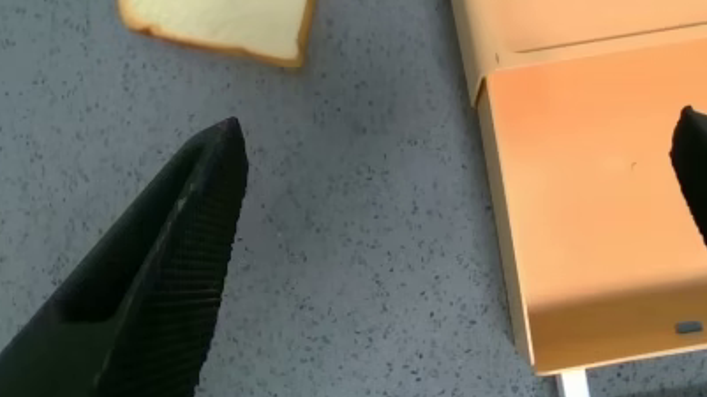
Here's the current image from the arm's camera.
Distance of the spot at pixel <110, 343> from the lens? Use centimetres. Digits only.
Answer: 7.3
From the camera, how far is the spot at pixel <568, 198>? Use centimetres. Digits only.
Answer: 36.1
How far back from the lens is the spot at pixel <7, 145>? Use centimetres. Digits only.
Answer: 41.3
